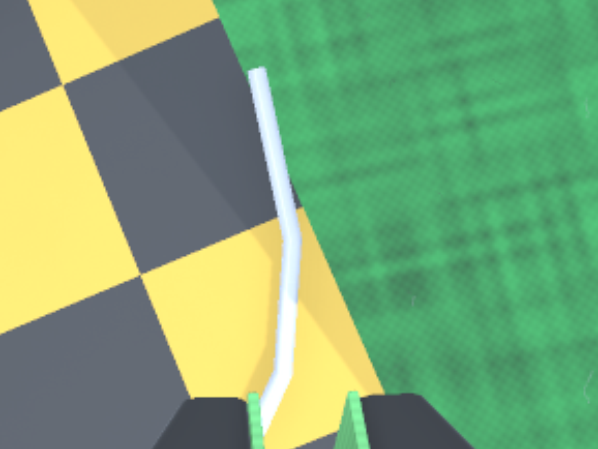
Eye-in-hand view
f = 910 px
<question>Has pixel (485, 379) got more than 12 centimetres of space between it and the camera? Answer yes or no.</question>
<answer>Yes</answer>
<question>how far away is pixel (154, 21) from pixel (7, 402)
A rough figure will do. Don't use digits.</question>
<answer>Ten centimetres</answer>
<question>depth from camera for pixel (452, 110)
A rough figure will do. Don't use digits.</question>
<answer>Twenty-two centimetres</answer>
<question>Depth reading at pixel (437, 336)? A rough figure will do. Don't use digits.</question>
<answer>Twenty-two centimetres</answer>
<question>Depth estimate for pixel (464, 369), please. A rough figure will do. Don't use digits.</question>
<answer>Twenty-two centimetres</answer>
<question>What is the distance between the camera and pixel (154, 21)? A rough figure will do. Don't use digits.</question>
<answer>Twenty-two centimetres</answer>
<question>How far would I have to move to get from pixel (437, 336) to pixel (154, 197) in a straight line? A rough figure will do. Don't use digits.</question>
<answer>Seven centimetres</answer>
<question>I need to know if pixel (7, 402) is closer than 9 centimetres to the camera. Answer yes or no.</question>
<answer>No</answer>
